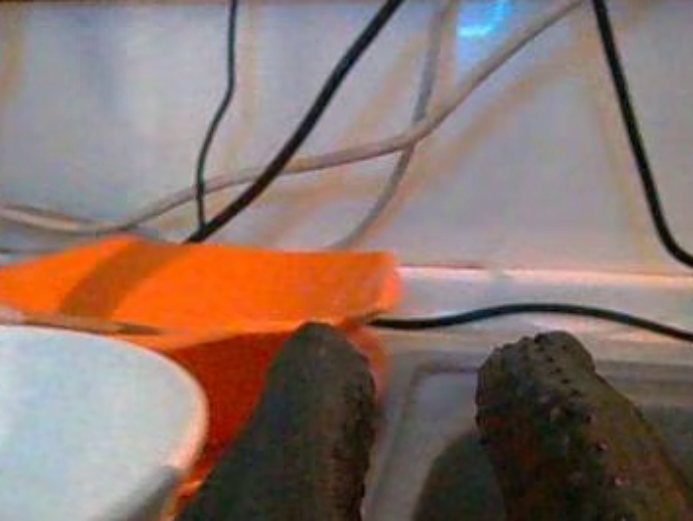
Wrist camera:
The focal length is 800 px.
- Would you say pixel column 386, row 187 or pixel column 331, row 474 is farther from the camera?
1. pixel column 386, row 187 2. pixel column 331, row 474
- 1.
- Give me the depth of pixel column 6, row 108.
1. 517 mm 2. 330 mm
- 1.
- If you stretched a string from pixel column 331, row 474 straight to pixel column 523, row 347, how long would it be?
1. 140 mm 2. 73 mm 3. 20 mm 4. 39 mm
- 4.
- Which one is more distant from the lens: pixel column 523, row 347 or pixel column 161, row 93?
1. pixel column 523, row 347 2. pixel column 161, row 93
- 2.
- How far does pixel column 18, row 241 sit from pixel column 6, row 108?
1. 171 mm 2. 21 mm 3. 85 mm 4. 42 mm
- 3.
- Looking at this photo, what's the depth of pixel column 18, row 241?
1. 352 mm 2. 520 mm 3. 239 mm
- 2.
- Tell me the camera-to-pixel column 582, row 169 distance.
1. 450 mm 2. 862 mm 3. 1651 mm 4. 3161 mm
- 1.
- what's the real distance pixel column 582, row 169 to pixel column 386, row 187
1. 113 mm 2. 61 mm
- 1.
